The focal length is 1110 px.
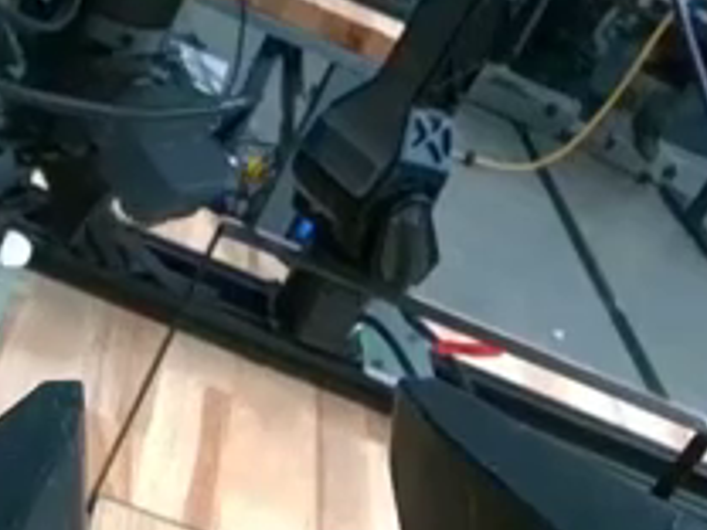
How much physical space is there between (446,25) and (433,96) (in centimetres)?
4.6

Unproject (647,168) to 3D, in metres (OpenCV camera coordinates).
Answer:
(1.182, -0.403, 4.834)

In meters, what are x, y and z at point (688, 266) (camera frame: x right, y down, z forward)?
(1.180, 0.003, 4.260)

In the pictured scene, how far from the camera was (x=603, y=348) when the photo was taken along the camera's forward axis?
3189 mm

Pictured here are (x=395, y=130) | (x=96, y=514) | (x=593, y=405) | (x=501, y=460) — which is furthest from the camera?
(x=593, y=405)

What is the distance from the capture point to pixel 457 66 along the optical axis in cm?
63.2

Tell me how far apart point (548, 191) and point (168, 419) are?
12.348ft

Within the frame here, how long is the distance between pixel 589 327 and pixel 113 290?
2.760m

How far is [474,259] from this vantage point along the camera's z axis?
332.8 cm

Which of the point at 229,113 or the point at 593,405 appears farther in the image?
the point at 593,405

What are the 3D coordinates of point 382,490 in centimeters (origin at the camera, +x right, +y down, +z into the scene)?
(1.3, 12.5, 63.0)

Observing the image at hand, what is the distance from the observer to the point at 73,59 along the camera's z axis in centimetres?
47.3

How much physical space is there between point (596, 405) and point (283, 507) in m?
0.343

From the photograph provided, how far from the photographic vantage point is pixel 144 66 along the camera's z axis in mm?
482

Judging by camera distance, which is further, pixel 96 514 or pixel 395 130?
pixel 395 130

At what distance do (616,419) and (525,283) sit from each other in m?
2.534

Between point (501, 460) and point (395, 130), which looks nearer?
point (501, 460)

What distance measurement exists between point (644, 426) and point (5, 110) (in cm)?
55.4

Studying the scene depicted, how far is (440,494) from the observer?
101 mm

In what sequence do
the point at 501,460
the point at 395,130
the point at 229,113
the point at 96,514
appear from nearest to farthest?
the point at 501,460, the point at 96,514, the point at 229,113, the point at 395,130

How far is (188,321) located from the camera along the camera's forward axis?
670 mm

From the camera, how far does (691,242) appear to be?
4.533 metres

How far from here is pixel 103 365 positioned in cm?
60.2
